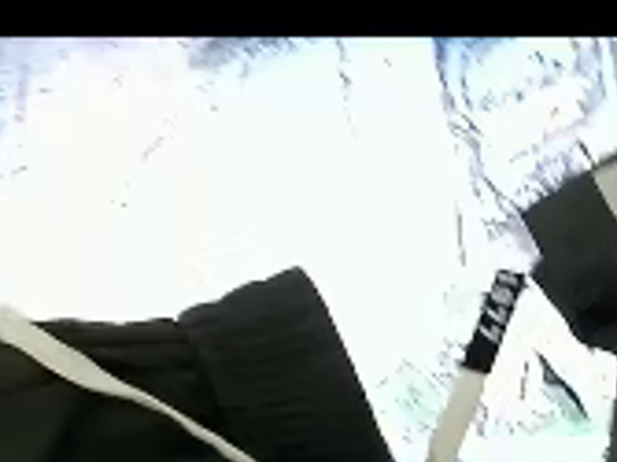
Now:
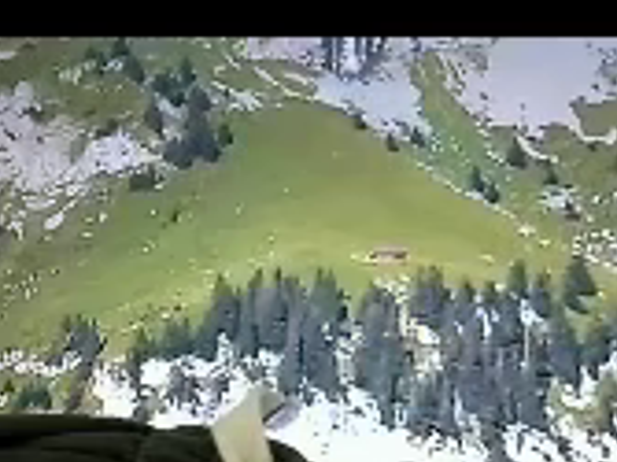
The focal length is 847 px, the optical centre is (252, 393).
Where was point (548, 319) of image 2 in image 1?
out of view
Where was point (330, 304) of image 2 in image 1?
out of view
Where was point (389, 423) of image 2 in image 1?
out of view
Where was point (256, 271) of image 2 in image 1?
out of view
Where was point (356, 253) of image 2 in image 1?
out of view
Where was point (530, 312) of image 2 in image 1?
out of view
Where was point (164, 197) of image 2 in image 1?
out of view
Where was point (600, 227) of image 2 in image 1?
out of view
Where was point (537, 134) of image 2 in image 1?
out of view
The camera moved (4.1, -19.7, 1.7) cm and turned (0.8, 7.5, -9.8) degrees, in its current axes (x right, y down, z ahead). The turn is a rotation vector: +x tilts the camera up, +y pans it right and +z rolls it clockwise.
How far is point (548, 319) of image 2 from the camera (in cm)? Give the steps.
Same point in image 1: out of view, so can't triangulate
Depth ≈ 36.0 cm
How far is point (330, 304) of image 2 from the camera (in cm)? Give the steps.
Same point in image 1: out of view, so can't triangulate
Depth ≈ 37.6 cm
